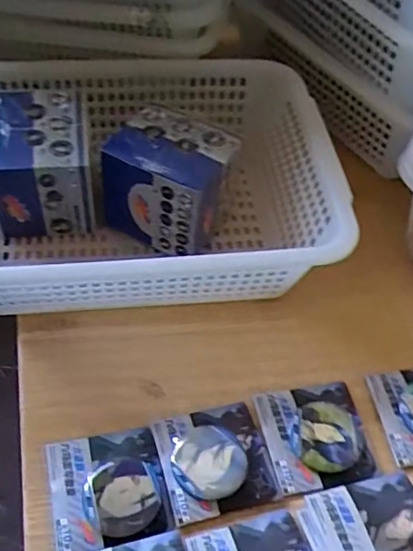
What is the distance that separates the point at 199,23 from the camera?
61.0 centimetres

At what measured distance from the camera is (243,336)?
1.682ft

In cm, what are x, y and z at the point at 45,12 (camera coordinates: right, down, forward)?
(-16.6, -26.9, 60.1)

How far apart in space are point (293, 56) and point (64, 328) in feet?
1.439

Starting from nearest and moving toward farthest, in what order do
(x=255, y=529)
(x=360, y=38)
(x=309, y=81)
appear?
1. (x=255, y=529)
2. (x=360, y=38)
3. (x=309, y=81)

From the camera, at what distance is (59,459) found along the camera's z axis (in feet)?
1.388

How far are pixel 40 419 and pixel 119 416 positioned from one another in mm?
64

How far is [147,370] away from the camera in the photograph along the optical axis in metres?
0.485

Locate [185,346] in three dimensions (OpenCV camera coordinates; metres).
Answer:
(-0.018, 0.063, 0.502)

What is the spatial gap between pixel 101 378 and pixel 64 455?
7.5 centimetres

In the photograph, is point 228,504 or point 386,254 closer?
point 228,504

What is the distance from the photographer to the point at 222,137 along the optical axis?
530 mm

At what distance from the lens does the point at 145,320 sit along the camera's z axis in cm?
51.8

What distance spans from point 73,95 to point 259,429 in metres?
0.374

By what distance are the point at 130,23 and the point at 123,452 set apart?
43.2 centimetres

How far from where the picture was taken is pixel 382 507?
16.12 inches

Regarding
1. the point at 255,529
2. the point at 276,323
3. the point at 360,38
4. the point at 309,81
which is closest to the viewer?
the point at 255,529

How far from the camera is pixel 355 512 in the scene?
1.324ft

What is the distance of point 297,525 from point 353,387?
0.447 ft

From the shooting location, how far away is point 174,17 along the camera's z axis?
596 millimetres

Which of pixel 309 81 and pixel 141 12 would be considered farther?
pixel 309 81

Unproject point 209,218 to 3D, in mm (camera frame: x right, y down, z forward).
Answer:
(2, -51, 520)

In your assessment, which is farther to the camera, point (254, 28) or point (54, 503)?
point (254, 28)
